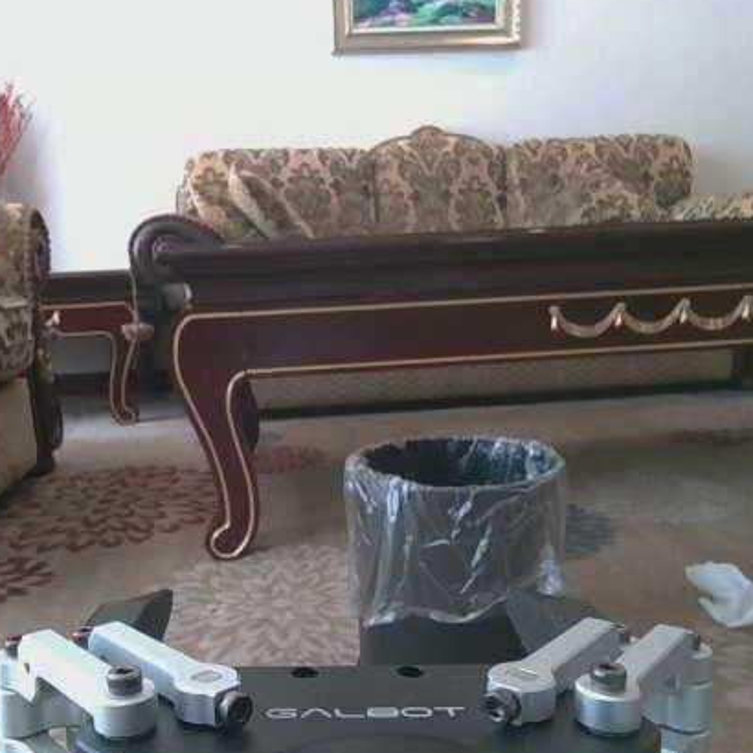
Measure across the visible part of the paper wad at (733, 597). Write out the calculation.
Real span ≈ 8.4 cm
Endpoints: (733, 564), (733, 629)
Span in the image = 629 − 564 = 65 px
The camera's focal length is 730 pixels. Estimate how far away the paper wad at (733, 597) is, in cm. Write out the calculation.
Distance from the camera = focal length × real span / span in the image = 730 × 8.4 / 65 = 94.3 cm
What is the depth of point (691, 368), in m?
2.40
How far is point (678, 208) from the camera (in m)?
2.73
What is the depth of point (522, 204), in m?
2.85
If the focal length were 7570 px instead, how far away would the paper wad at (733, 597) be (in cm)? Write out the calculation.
Distance from the camera = focal length × real span / span in the image = 7570 × 8.4 / 65 = 978.3 cm
